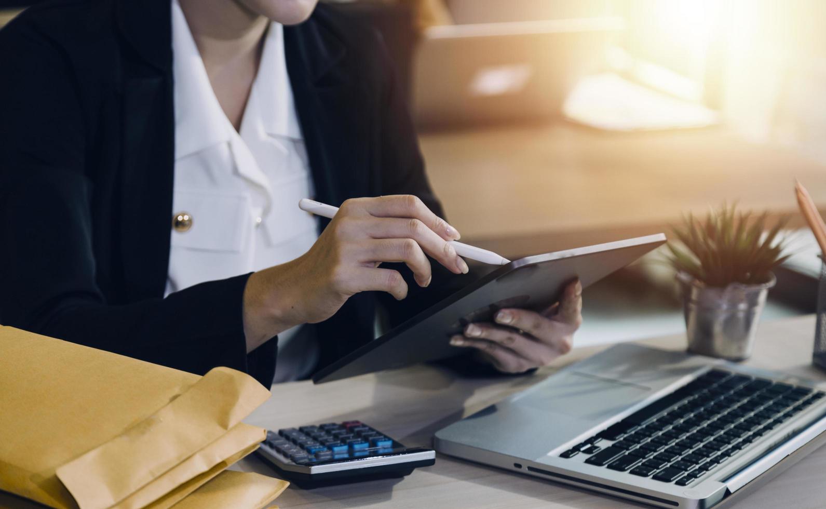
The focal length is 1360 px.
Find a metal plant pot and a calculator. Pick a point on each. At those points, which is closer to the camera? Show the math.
Metal plant pot: at (722, 317), depth ≈ 109.9 cm
Calculator: at (340, 454), depth ≈ 87.0 cm
Depths: 87.0 < 109.9
Answer: calculator
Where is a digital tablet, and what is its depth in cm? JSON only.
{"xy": [486, 303], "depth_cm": 93.3}
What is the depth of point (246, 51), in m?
1.248
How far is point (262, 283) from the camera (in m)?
0.953
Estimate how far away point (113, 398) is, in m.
0.773
